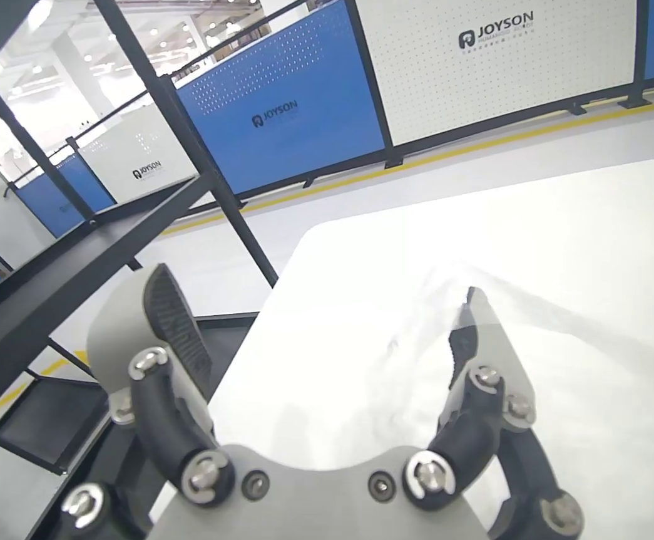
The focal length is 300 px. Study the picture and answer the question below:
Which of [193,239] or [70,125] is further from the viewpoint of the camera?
[70,125]

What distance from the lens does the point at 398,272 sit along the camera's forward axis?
29.1 cm

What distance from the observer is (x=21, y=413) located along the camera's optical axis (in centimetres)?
131.5

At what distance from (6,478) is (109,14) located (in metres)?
1.79

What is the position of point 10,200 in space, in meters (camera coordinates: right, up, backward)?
(-3.540, 0.777, -3.053)

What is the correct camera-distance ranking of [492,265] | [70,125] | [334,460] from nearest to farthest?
[334,460], [492,265], [70,125]

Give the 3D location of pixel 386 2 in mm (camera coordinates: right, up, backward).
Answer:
(342, 1551, -1696)

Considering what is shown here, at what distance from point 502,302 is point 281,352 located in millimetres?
181

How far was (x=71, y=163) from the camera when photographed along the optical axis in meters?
2.83

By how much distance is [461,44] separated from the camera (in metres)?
1.76

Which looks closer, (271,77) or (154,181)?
(271,77)

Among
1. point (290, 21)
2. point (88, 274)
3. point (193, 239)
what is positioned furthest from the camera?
point (193, 239)

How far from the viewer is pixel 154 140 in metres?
2.53

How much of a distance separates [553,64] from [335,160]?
4.815 ft

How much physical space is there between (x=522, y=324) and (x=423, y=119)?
219.9 cm

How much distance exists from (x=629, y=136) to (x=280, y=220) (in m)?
2.05

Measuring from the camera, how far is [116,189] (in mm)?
2935

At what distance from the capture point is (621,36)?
1524 millimetres

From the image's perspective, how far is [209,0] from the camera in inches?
162.57

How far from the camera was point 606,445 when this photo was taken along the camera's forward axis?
0.13 meters

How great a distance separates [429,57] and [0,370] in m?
2.31

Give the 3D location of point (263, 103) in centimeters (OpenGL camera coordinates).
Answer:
(-47.0, 122.5, -218.4)

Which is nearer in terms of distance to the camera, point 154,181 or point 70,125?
point 154,181
